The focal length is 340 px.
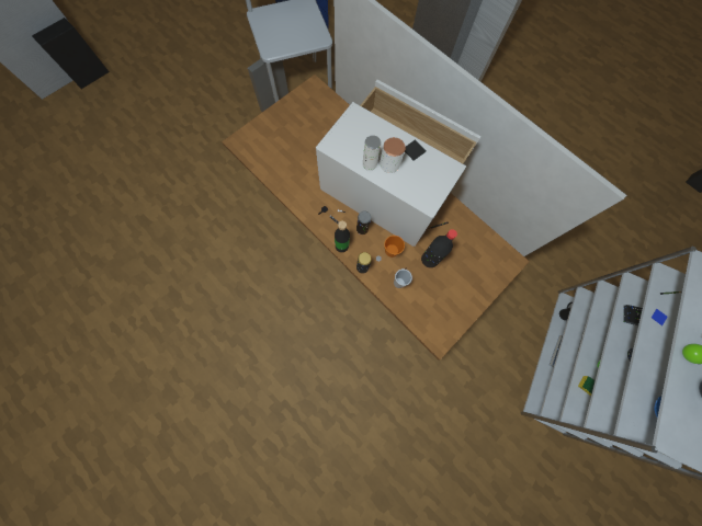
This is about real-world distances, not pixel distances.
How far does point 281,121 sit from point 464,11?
48.67 inches

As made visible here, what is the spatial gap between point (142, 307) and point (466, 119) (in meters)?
2.001

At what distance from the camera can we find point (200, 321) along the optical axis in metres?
1.981

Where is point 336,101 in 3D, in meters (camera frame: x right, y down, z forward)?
(-0.073, -0.794, 1.656)

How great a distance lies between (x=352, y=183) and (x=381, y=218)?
0.669 feet

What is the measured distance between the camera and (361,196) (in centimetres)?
134.2

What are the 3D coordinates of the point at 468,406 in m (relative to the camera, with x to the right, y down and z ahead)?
(0.663, 0.805, 1.897)

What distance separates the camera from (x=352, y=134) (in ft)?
4.107

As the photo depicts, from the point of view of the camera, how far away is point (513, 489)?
1.787 metres

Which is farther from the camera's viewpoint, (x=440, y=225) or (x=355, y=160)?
(x=440, y=225)

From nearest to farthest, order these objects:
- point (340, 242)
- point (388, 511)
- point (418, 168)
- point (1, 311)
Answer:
point (418, 168) → point (340, 242) → point (388, 511) → point (1, 311)

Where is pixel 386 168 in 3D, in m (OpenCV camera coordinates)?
(0.125, -0.332, 1.182)

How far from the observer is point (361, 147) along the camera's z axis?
4.058 ft

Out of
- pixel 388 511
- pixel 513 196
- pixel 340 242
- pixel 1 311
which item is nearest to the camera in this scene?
pixel 340 242

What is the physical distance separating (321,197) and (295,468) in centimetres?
141.3

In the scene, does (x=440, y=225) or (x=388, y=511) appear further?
(x=388, y=511)

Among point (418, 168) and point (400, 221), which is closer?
point (418, 168)

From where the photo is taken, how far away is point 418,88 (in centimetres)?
145.1

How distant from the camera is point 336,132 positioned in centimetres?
125.2

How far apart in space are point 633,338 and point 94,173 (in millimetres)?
3194

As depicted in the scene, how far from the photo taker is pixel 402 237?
144.1 cm

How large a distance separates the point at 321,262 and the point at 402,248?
817 mm

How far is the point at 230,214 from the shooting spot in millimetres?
2180
